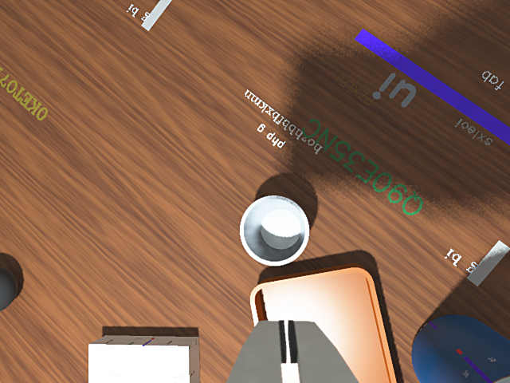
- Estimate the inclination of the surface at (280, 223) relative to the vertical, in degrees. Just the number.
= 90
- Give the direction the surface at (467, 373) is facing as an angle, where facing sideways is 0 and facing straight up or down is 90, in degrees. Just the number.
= 0
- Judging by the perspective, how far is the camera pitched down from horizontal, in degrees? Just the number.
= 78
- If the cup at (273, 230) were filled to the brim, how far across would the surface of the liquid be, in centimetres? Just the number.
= 4.6
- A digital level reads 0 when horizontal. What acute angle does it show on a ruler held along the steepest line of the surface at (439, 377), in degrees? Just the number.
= 90
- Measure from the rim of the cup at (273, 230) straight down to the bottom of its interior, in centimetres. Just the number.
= 4.0
